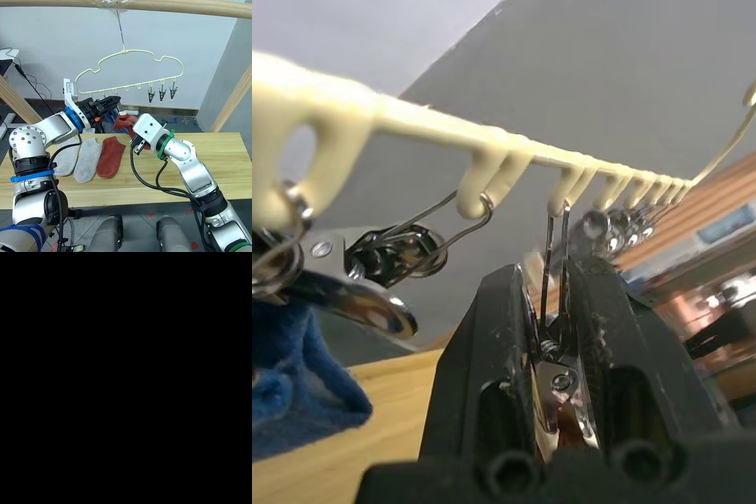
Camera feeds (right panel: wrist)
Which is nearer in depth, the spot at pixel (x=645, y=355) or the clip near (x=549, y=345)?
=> spot at pixel (x=645, y=355)
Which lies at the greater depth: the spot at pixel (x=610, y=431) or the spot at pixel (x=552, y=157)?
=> spot at pixel (x=552, y=157)
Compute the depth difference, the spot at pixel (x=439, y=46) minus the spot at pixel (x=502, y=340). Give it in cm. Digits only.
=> 66.5
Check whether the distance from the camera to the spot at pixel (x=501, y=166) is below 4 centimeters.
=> no
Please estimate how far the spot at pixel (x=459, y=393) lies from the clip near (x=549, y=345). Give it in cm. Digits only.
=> 3.4
